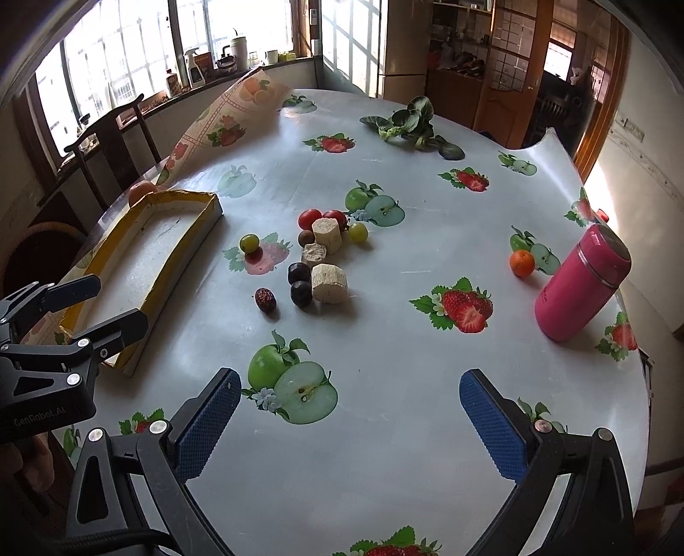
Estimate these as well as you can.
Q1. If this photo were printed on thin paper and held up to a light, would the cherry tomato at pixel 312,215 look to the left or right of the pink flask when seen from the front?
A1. left

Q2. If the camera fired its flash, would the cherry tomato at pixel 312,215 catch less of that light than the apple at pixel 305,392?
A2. yes

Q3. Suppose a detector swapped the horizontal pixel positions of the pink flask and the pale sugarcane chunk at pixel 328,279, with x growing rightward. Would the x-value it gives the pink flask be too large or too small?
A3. too small

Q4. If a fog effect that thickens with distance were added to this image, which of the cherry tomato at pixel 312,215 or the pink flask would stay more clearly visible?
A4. the pink flask

